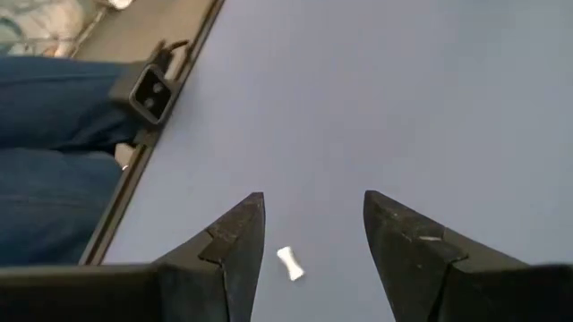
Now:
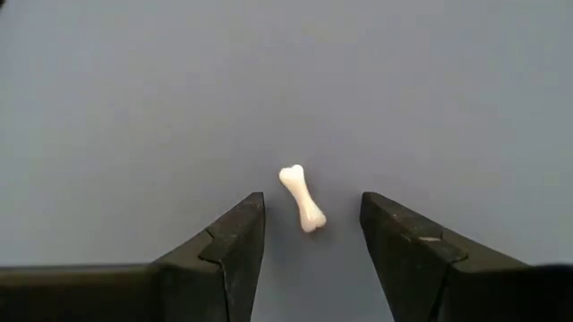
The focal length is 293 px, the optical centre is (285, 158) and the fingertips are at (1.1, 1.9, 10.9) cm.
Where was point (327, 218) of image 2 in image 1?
[304, 272]
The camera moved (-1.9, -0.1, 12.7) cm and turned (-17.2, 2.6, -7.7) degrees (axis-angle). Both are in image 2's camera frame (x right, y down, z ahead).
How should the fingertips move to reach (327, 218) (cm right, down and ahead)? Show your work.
In image 1: (304, 272)
Lens distortion: small
Without the rotation = (304, 272) rotated by (17.2, -2.6, 7.7) degrees = (281, 179)
Disparity in x = 281 - 327 = -46 px
Pixels from centre = 281 - 285 = -4 px
Depth = (focal length * move right - pixels from centre * move ahead) / disparity = (293 * (-1.9) - (-4) * 12.7) / (-46) = (-556.7 - (-50.8)) / (-46) = -505.9 / (-46) = 11.0 cm
Right of the camera = (x - centre x) * depth / focal length = (327 - 285) * 11.0 / 293 = 1.6 cm
Down from the camera = (y - centre y) * depth / focal length = (218 - 158) * 11.0 / 293 = 2.3 cm
Offset = (right, down, depth) - fingertips = (1.6, 2.3, 11.0) - (1.1, 1.9, 10.9) = (0.5, 0.4, 0.1) cm
Would the fingertips close on that exact spot? yes
